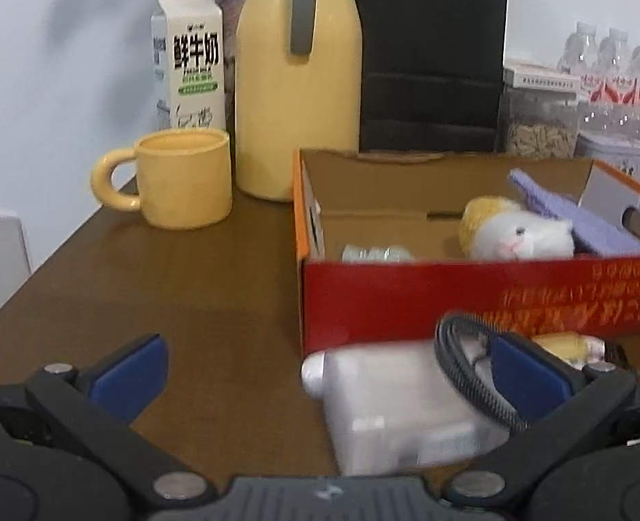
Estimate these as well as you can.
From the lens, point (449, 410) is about 0.215 m away.
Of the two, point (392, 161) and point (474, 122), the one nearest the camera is point (392, 161).
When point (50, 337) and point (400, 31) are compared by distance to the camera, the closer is point (50, 337).
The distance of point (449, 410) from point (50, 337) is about 0.260 m.
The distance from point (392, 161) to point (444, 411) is 0.308 m.
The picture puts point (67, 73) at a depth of 0.731 m.
